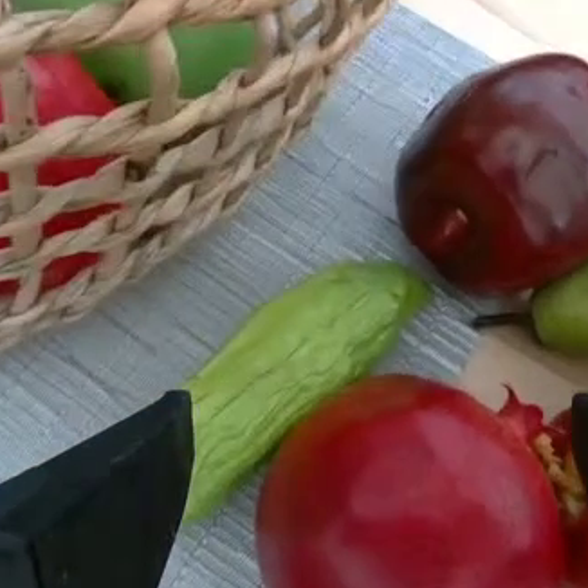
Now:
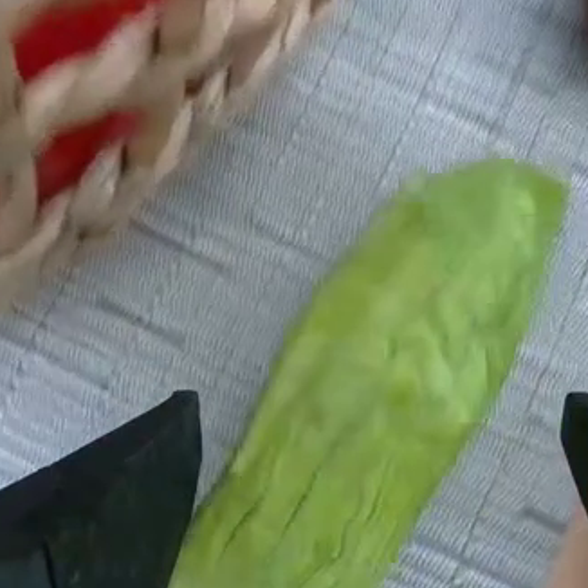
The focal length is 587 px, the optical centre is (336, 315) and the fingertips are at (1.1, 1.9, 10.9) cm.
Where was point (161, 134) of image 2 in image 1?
[116, 266]
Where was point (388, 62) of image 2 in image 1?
[285, 237]
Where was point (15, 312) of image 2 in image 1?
[9, 356]
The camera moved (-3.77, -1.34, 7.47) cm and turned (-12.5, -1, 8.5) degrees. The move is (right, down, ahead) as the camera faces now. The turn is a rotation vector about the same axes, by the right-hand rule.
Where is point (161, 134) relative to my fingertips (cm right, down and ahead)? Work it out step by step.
Same point in image 1: (116, 266)
Lens distortion: small
Corrected for the turn = (116, 266) rotated by (12.5, 1, -8.5) degrees = (105, 168)
Parallax in x = 105 - 161 = -56 px
Pixels from centre = 105 - 336 = -231 px
Depth = (focal length * move right - pixels from centre * move ahead) / parallax = (587 * (-3.77) - (-231) * 7.47) / (-56) = (-2212.99 - (-1725.57)) / (-56) = -487.42 / (-56) = 8.7 cm
Right of the camera = (x - centre x) * depth / focal length = (161 - 336) * 8.7 / 587 = -2.6 cm
Down from the camera = (y - centre y) * depth / focal length = (134 - 315) * 8.7 / 587 = -2.7 cm
Offset = (right, down, depth) - fingertips = (-2.6, -2.7, 8.7) - (1.1, 1.9, 10.9) = (-3.7, -4.6, -2.2) cm
Between the fingers? no
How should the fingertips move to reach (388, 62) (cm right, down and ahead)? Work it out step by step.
Same point in image 1: (285, 237)
Lens distortion: small
Corrected for the turn = (285, 237) rotated by (12.5, 1, -8.5) degrees = (271, 110)
Parallax in x = 271 - 388 = -117 px
Pixels from centre = 271 - 336 = -65 px
Depth = (focal length * move right - pixels from centre * move ahead) / parallax = (587 * (-3.77) - (-65) * 7.47) / (-117) = (-2212.99 - (-485.55)) / (-117) = -1727.44 / (-117) = 14.8 cm
Right of the camera = (x - centre x) * depth / focal length = (388 - 336) * 14.8 / 587 = 1.3 cm
Down from the camera = (y - centre y) * depth / focal length = (62 - 315) * 14.8 / 587 = -6.4 cm
Offset = (right, down, depth) - fingertips = (1.3, -6.4, 14.8) - (1.1, 1.9, 10.9) = (0.2, -8.3, 3.9) cm
Between the fingers? no
